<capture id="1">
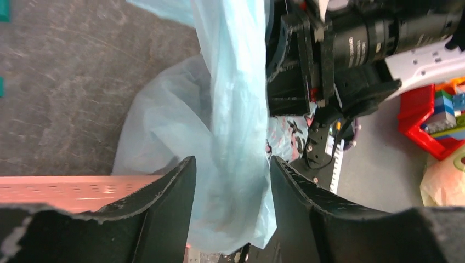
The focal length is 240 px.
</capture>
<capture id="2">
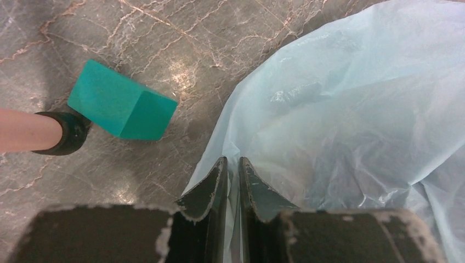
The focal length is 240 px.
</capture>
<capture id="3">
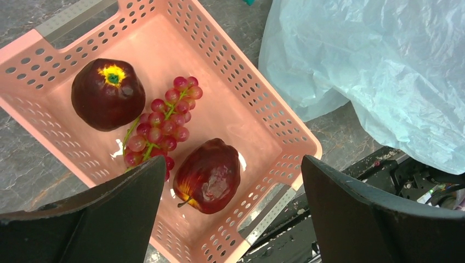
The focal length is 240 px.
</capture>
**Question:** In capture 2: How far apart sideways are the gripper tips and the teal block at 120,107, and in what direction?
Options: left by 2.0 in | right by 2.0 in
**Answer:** left by 2.0 in

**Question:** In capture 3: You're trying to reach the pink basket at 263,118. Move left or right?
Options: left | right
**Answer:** right

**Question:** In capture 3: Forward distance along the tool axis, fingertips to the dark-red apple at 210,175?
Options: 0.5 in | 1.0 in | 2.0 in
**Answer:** 2.0 in

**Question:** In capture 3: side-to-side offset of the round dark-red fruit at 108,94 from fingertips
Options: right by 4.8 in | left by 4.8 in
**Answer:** left by 4.8 in

